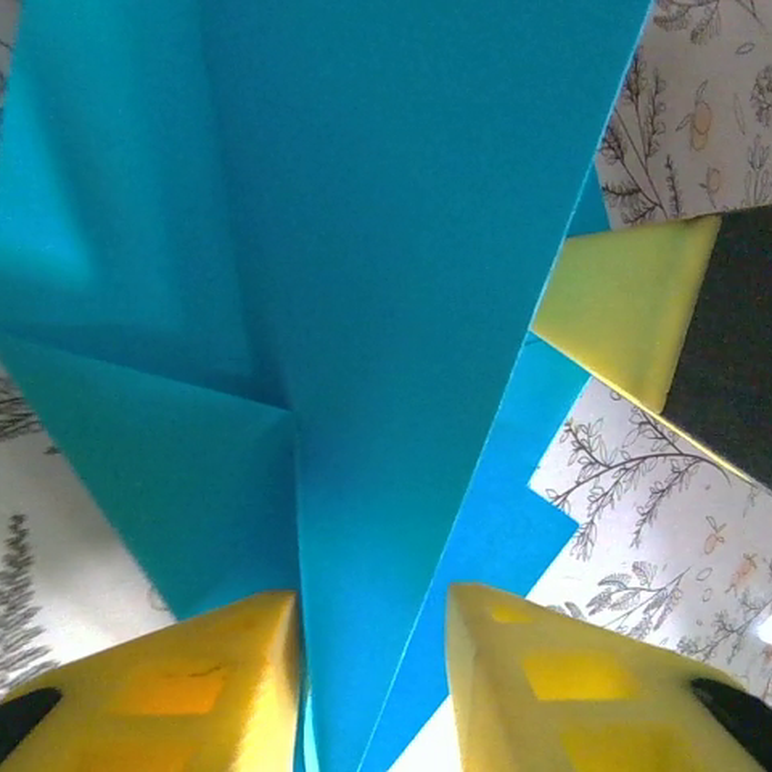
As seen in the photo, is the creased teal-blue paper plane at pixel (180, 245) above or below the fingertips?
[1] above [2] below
1

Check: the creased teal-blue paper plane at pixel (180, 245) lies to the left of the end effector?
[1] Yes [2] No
1

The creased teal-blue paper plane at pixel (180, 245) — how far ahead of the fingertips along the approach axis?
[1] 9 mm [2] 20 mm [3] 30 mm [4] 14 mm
3

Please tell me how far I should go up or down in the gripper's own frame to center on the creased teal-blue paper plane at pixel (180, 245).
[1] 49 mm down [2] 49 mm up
2

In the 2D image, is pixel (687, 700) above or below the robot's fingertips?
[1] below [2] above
1

